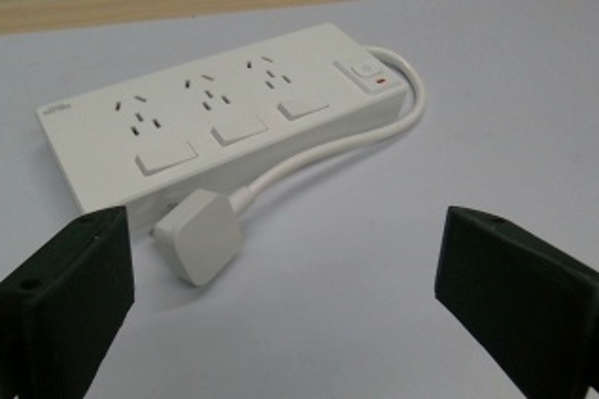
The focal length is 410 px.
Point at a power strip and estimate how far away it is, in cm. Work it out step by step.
Location: (184, 129)
Endpoints: (65, 174), (401, 76)
Apparent size = √((401 − 65)² + (174 − 76)²) = 350 px
Real size ≈ 21.0 cm
Distance from the camera = focal length × real size ÷ apparent size = 410 × 21.0 ÷ 350 = 24.6 cm
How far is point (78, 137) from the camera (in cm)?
21.6
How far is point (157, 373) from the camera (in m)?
0.174
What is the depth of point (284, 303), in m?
0.197
